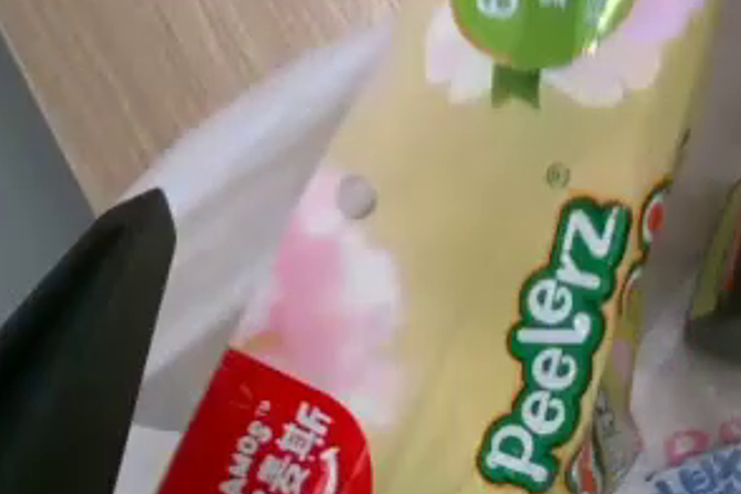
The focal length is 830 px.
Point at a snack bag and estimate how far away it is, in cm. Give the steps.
Location: (412, 444)
Edges: (323, 159), (636, 310)
Apparent size = sqrt((636 - 323)^2 + (310 - 159)^2) = 348 px
Real size ≈ 5.5 cm
Distance = focal length * real size / apparent size = 830 * 5.5 / 348 = 13.1 cm
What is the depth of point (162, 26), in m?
0.318
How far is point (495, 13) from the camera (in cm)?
13.0
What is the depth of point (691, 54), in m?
0.128
